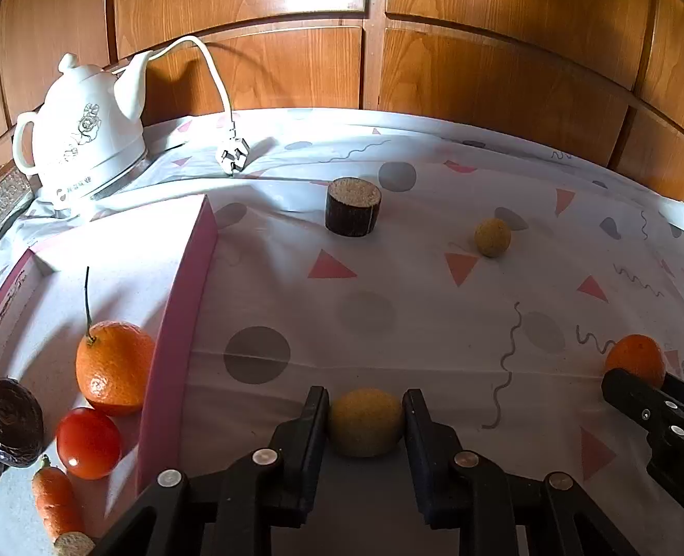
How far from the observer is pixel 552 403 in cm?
11.8

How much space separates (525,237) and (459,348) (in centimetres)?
13.1

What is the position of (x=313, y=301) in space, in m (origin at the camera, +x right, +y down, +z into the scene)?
(-0.015, 0.012, 0.161)

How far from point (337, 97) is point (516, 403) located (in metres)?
0.39

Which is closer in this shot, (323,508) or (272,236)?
(323,508)

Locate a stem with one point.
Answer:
(88, 314)

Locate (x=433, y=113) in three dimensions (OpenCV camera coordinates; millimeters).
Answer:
(113, -215, 358)

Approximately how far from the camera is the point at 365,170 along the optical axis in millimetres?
253

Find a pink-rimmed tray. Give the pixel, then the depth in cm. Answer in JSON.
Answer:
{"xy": [180, 316], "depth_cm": 12.7}

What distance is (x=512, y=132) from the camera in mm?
353

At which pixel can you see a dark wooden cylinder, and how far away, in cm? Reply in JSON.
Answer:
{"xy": [354, 205], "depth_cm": 19.0}

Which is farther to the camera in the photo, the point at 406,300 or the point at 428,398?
the point at 406,300

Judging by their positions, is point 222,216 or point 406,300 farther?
point 222,216

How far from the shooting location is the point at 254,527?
0.159ft

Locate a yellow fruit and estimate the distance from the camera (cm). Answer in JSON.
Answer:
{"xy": [365, 422], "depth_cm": 9.6}

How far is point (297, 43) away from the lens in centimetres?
31.2

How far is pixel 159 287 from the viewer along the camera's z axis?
165 mm

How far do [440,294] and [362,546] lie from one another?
0.13 m

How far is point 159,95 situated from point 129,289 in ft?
1.17

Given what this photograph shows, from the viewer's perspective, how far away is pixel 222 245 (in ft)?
0.63

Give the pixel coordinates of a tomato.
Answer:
[88,442]

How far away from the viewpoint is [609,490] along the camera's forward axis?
0.08 m

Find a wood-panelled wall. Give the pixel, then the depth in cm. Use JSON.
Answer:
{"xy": [470, 57], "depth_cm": 29.9}
